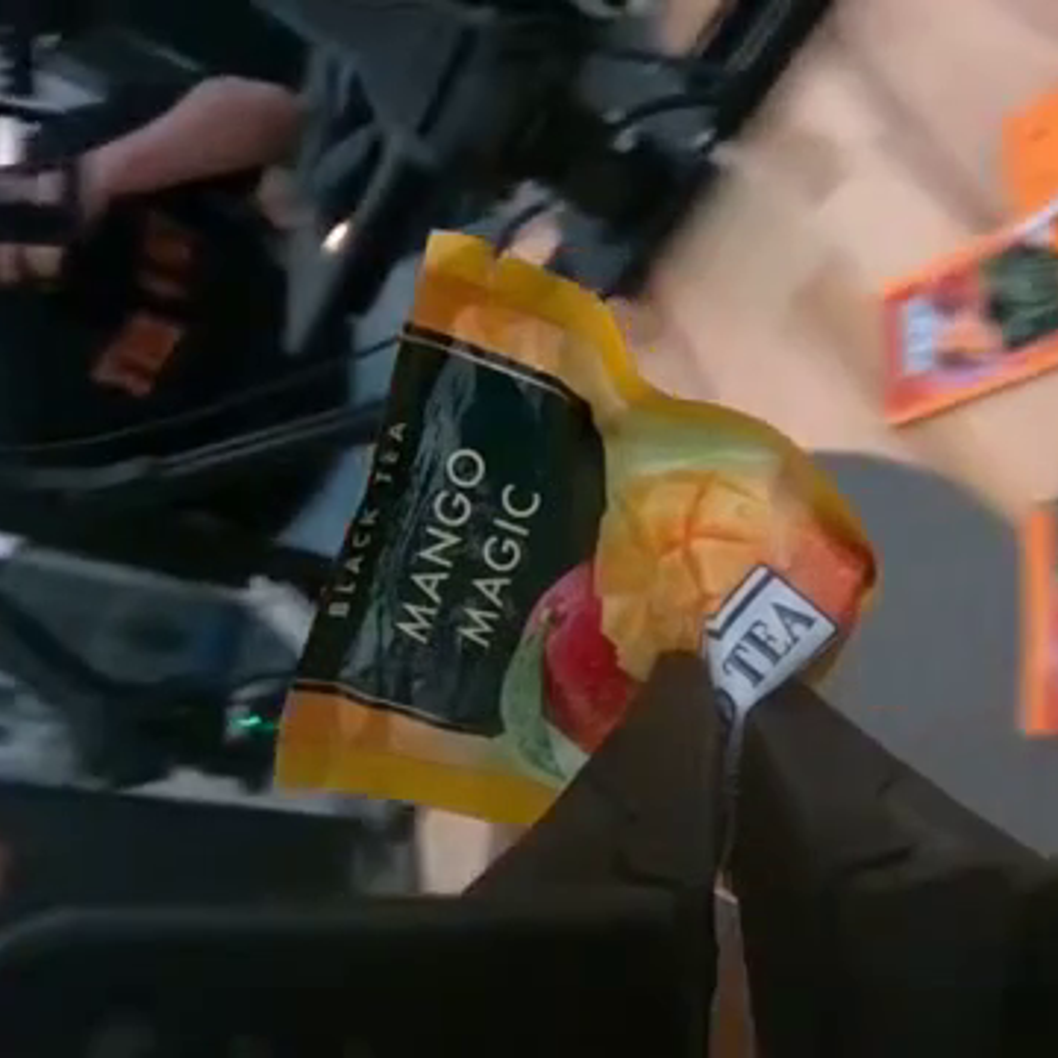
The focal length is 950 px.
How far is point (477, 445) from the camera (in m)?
0.114
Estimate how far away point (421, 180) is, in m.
0.895
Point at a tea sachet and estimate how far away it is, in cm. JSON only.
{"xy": [565, 574], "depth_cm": 11.3}
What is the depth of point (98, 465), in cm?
60.6
